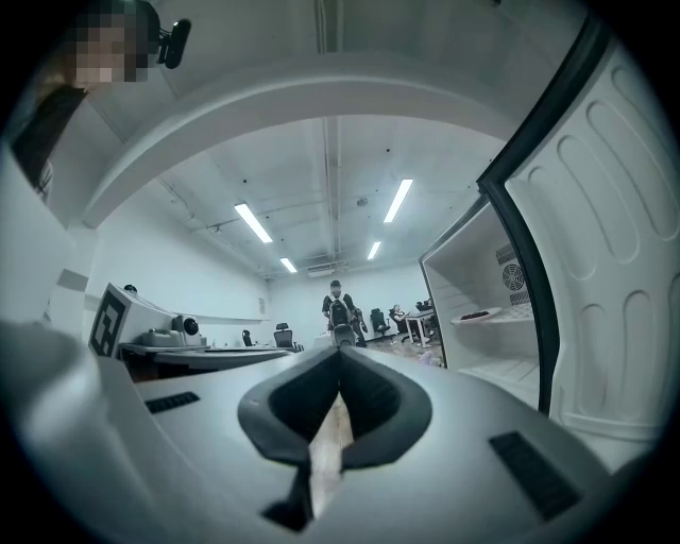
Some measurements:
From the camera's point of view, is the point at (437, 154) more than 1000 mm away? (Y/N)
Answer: Y
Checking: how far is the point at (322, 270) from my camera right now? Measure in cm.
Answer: 538.9 cm
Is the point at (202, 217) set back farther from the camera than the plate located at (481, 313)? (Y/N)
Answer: Y
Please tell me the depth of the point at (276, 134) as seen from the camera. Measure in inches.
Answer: 67.6 in
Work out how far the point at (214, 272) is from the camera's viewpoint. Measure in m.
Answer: 3.168 m
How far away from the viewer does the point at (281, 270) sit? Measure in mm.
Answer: 5437 mm
